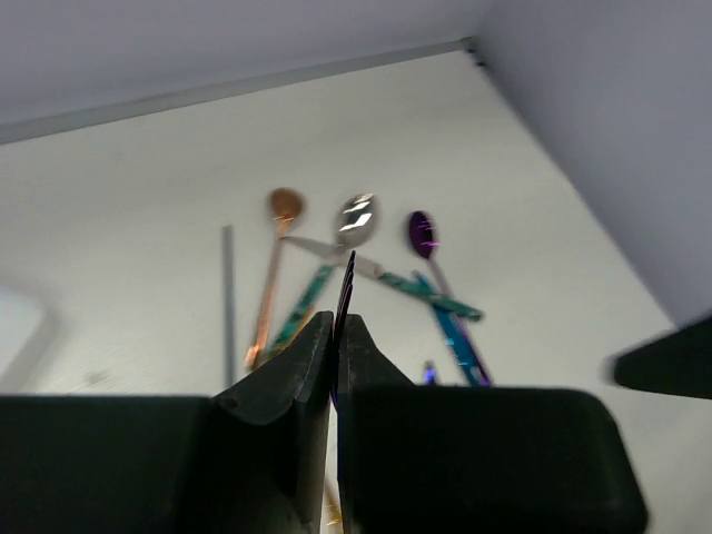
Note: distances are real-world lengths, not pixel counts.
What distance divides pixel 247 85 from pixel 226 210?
0.577 feet

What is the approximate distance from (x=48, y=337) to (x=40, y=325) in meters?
0.013

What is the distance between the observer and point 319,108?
20.87 inches

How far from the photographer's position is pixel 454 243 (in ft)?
1.650

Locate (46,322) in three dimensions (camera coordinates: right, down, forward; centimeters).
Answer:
(-25.4, 4.0, 35.8)

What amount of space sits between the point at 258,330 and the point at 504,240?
12.23 inches

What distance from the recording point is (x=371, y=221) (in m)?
0.480

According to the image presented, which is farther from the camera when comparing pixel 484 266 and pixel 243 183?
pixel 484 266

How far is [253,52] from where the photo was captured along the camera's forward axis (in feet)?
1.631

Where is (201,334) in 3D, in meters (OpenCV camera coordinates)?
(-0.134, 0.054, 0.390)

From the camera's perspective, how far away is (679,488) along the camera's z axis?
450mm

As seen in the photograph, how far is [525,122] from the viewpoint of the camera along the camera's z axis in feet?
2.053

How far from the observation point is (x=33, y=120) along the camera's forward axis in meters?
0.428

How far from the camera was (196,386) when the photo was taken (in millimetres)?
372

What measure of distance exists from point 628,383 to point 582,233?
41.6cm

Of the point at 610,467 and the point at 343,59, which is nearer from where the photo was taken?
the point at 610,467

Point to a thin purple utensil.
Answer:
(347, 283)

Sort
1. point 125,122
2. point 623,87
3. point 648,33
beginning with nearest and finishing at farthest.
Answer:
point 125,122
point 648,33
point 623,87
